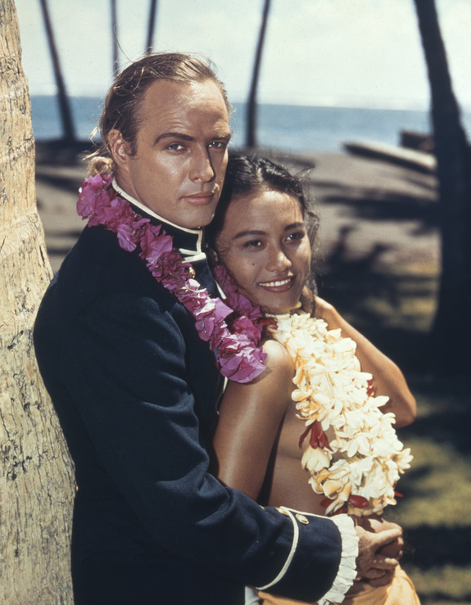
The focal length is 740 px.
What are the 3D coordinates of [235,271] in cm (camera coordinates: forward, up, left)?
(210, 9, 0)

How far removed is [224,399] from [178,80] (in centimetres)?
76

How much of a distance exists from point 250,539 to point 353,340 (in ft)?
3.17

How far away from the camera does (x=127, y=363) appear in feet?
4.83

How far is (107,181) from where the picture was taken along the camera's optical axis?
1.82 meters

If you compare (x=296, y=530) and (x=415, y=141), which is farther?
(x=415, y=141)

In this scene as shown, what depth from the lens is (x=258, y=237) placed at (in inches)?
82.1

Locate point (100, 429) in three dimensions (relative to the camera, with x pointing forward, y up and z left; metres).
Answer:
(1.51, -0.26, 0.28)

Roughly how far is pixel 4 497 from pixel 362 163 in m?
17.5

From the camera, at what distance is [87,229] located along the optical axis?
1.69 metres

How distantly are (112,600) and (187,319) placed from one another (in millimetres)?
662

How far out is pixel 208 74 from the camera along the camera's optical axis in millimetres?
1781

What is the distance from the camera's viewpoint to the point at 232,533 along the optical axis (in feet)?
4.97

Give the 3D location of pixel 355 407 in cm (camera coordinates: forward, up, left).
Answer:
(198, -28, -33)

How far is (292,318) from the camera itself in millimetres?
2128

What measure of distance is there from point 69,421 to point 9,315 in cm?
32

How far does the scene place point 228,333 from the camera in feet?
5.65

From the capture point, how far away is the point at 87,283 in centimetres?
157

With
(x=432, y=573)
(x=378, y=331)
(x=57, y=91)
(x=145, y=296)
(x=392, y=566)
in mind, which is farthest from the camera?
(x=57, y=91)

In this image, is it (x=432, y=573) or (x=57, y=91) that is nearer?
(x=432, y=573)

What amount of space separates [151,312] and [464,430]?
6411 mm

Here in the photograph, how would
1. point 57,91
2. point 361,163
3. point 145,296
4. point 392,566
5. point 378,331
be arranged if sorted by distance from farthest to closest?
point 361,163 → point 57,91 → point 378,331 → point 392,566 → point 145,296

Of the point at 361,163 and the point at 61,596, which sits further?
the point at 361,163
